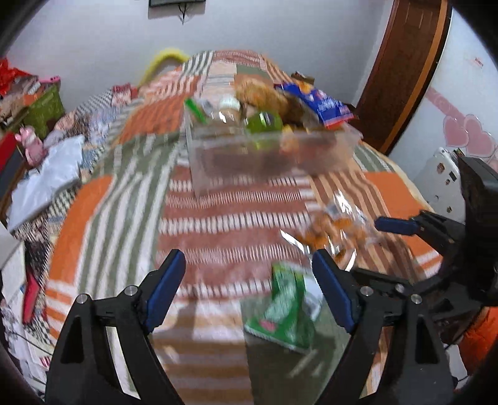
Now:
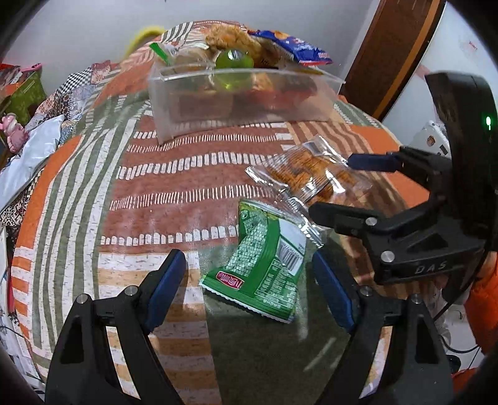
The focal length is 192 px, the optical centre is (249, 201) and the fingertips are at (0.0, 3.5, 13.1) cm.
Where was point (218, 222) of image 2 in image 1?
[255, 277]
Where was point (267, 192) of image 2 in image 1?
[294, 252]
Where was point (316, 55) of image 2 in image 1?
[338, 113]
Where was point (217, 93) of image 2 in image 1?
[248, 153]
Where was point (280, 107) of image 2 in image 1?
[304, 162]
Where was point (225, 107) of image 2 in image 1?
[255, 165]
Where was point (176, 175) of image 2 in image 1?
[217, 234]
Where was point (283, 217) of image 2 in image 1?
[306, 274]
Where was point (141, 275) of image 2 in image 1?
[191, 319]
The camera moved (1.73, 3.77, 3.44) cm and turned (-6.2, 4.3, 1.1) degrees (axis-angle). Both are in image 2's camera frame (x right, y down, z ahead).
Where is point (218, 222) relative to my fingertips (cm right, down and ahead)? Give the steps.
Match in image 1: (255, 277)
Lens distortion: too large to triangulate
Estimated depth ≈ 14.2 cm
Right of the camera = (x - centre x) · depth / focal length = (218 - 249) · 14.2 / 192 = -2.3 cm
Down from the camera = (y - centre y) · depth / focal length = (222 - 201) · 14.2 / 192 = 1.6 cm
From the fingertips = (right, down, depth) - fingertips = (-2.3, 1.6, 14.2) - (0.0, 3.5, 13.1) = (-2.3, -1.9, 1.1) cm
Between the fingers? no
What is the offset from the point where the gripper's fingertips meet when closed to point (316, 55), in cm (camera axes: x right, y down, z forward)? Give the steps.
Match in image 1: (338, 113)
Lens distortion: too large to triangulate
Estimated depth ≈ 18.6 cm
Right of the camera ≈ 8.7 cm
Down from the camera ≈ -19.0 cm
From the fingertips = (right, down, depth) - fingertips = (8.7, -19.0, 18.6) - (0.0, 3.5, 13.1) = (8.7, -22.5, 5.5) cm
Between the fingers? no
